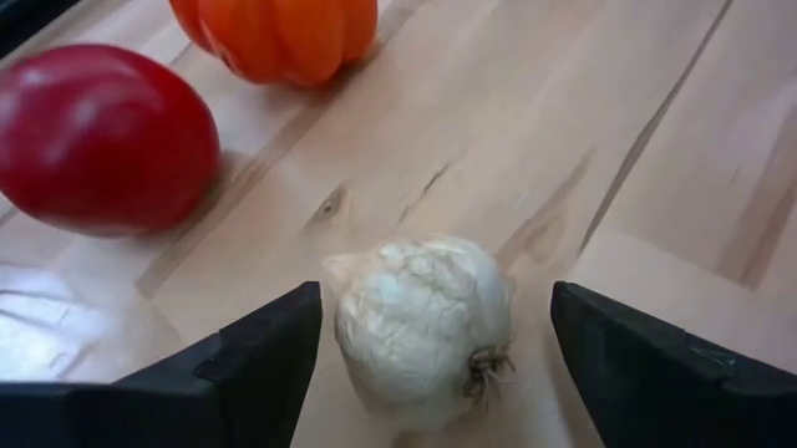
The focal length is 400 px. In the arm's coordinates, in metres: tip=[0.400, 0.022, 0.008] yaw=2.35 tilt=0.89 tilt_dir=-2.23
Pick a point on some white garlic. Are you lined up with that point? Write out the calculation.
White garlic: at (421, 320)
Going straight down, the gripper lands at: (439, 297)
Offset right in the image ≈ -0.001 m
Offset up in the image ≈ -0.013 m
Image right, in the arm's axes = (cos(yaw), sin(yaw)) = (cos(2.35), sin(2.35)) = (-0.703, 0.711)
Image up, in the arm's axes = (-sin(yaw), cos(yaw)) = (-0.711, -0.703)
Move = offset right × image right + offset up × image up = -0.001 × (-0.703, 0.711) + (-0.013) × (-0.711, -0.703) = (0.010, 0.008) m
Target = tip + move = (0.400, 0.022) + (0.010, 0.008) = (0.410, 0.030) m
Distance to move = √(0.010² + 0.008²) = 0.013 m
Lined up (within 0.02 m)? 0.013 < 0.02, so yes
